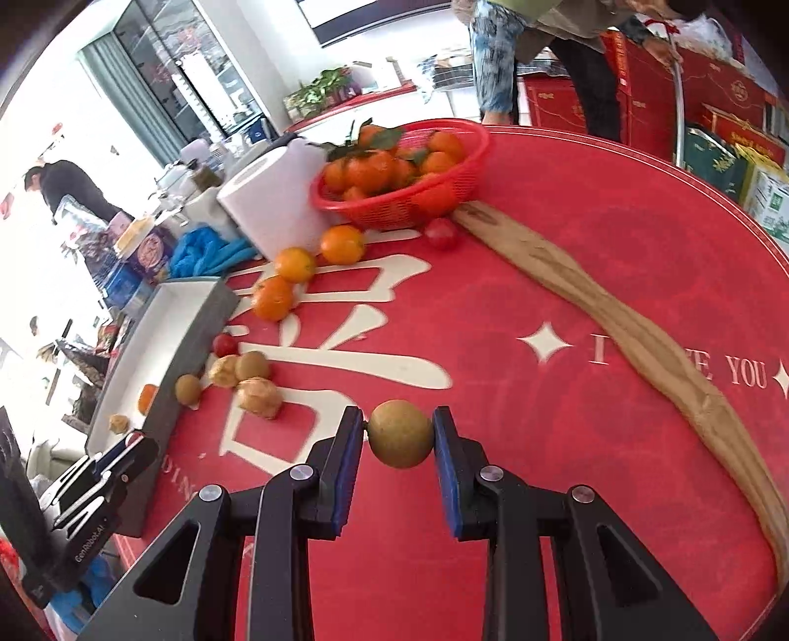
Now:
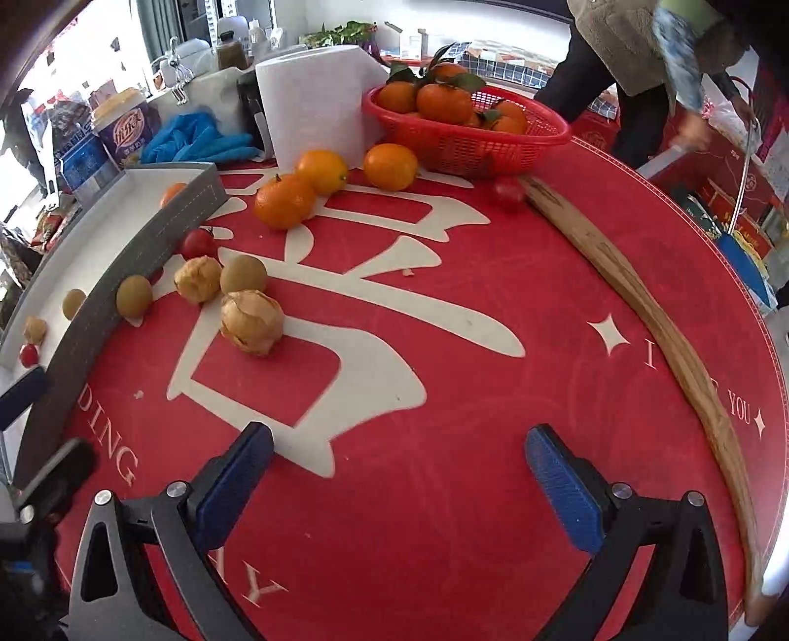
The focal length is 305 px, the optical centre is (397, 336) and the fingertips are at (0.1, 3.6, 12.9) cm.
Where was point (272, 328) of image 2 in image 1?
[268, 401]
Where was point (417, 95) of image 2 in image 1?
[346, 173]
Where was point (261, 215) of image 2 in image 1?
[257, 314]
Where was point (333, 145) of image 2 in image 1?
[299, 237]
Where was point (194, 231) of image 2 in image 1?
[219, 334]
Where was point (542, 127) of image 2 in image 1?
[471, 146]
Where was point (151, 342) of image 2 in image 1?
[206, 419]
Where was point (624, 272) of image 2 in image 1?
[561, 271]
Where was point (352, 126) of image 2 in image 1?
[311, 214]
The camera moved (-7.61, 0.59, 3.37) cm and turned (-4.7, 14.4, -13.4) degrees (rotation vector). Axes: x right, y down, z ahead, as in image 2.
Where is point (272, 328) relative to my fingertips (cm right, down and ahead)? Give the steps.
In image 1: (268, 401)
Lens distortion: too large to triangulate
Depth ≈ 12.2 cm
Right of the camera ≈ -5.3 cm
Down from the camera ≈ -0.3 cm
Offset = (right, down, depth) - fingertips = (-5.3, -0.3, 12.2) - (0.1, 3.6, 12.9) = (-5.4, -3.9, -0.7) cm
Would closing now pinch that exact spot? no
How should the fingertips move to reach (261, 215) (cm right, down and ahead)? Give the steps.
In image 1: (257, 314)
Lens distortion: noticeable, but triangulation still works here
With the camera's turn undone = (257, 314) rotated by (4.7, -14.4, 13.4) degrees = (162, 235)
Shift in x = 162 - 261 = -99 px
Pixels from centre = 162 - 397 = -235 px
Depth = (focal length · move right - pixels from centre · move ahead) / shift = (305 · (-7.61) - (-235) · 3.37) / (-99) = (-2321.05 - (-791.95)) / (-99) = -1529.1 / (-99) = 15.4 cm
Right of the camera ≈ -7.8 cm
Down from the camera ≈ -7.1 cm
Offset = (right, down, depth) - fingertips = (-7.8, -7.1, 15.4) - (0.1, 3.6, 12.9) = (-7.9, -10.7, 2.5) cm
Would closing now pinch that exact spot? no
